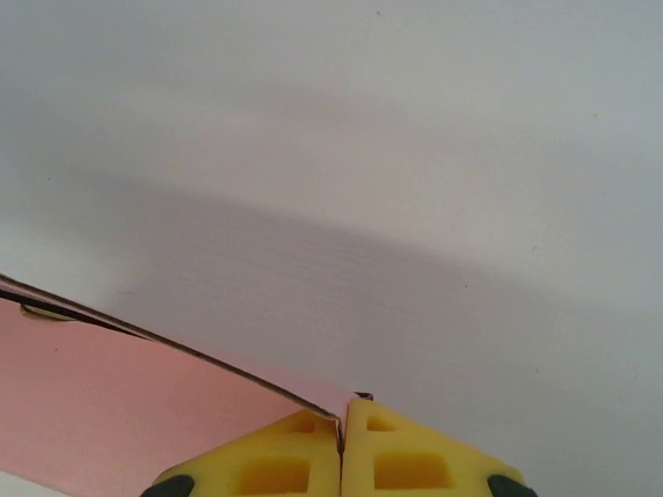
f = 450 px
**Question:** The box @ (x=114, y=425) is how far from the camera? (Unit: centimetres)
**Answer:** 12.0 centimetres.

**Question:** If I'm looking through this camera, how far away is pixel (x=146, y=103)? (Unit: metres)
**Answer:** 0.300 metres.

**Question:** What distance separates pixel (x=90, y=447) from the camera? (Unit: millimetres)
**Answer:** 121 millimetres.

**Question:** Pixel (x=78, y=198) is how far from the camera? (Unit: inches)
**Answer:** 10.6 inches.

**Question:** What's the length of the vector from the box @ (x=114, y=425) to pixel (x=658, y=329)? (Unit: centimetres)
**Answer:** 22.7 centimetres.

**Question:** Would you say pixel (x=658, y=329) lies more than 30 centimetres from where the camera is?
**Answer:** No.

